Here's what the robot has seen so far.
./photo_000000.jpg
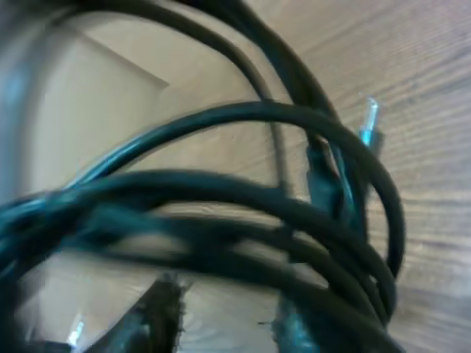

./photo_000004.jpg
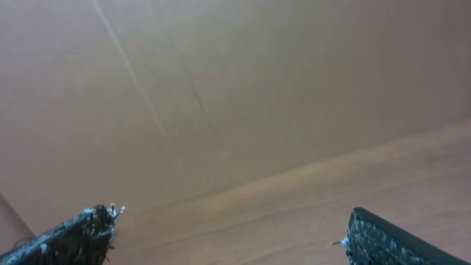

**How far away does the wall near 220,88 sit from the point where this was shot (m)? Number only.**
0.606

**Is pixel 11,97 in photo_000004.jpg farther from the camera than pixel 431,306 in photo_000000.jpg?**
Yes.

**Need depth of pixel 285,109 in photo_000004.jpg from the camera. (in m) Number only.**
0.605

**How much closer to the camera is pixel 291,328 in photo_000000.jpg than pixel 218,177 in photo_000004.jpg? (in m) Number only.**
0.622

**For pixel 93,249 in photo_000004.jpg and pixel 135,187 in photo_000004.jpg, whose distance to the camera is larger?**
pixel 135,187 in photo_000004.jpg

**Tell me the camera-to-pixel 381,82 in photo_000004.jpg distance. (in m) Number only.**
0.554

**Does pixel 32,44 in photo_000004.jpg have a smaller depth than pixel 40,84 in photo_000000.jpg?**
Yes.

